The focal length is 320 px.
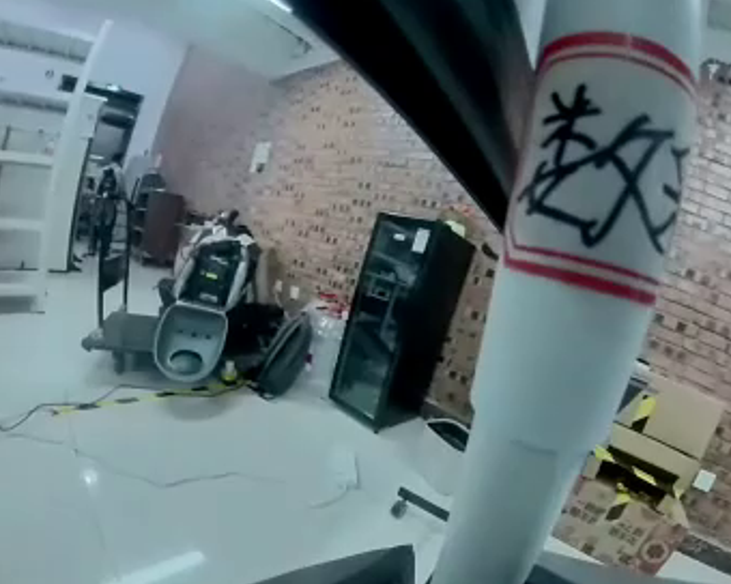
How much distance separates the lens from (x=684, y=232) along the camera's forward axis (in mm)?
1046

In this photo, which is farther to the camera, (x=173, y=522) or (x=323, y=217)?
(x=323, y=217)

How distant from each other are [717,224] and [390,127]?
79.95 inches

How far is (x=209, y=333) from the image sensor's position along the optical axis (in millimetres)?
1518

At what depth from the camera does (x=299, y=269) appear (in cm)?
266.4

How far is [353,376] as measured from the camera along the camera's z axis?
5.435 ft

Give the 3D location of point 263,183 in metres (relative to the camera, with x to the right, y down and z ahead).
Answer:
(-0.974, -1.036, 3.196)

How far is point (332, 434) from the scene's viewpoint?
4.636ft

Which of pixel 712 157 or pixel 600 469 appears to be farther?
pixel 712 157

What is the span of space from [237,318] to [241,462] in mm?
924

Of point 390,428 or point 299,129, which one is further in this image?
point 299,129

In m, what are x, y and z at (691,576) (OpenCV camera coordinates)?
(1.336, 1.152, 0.572)

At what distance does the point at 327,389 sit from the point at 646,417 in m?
1.545

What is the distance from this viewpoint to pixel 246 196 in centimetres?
337.6

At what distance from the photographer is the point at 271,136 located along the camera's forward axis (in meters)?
3.244

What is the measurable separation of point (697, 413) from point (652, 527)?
458 millimetres

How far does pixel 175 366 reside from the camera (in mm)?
1364
